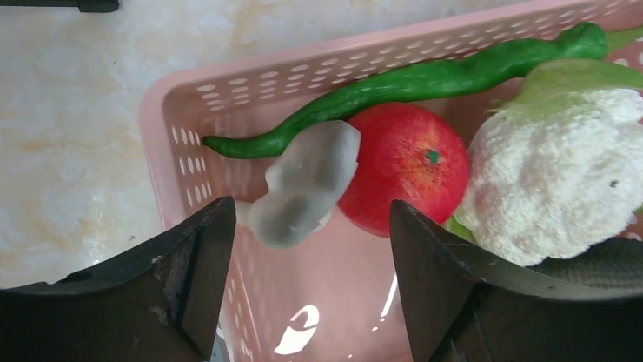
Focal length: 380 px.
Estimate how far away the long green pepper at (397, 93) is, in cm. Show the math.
Real span ≈ 23.4 cm
Endpoints: (212, 149), (605, 32)
Span in the image = √((605 - 212)² + (149 - 32)²) = 410 px
Depth = focal length × real span / span in the image = 380 × 23.4 / 410 = 21.7 cm
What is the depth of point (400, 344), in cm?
25.7
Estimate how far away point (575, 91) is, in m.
0.180
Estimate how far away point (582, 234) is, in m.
0.187
